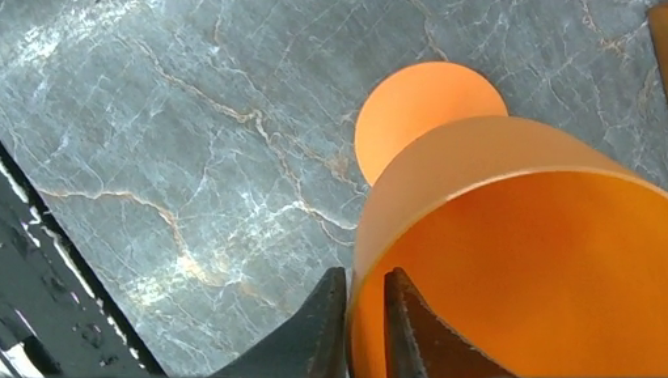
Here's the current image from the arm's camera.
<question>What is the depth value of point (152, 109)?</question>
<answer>Approx. 0.271 m.</answer>
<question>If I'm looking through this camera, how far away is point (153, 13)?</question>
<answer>Approx. 0.260 m.</answer>
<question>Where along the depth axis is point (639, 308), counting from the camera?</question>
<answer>Approx. 0.132 m.</answer>
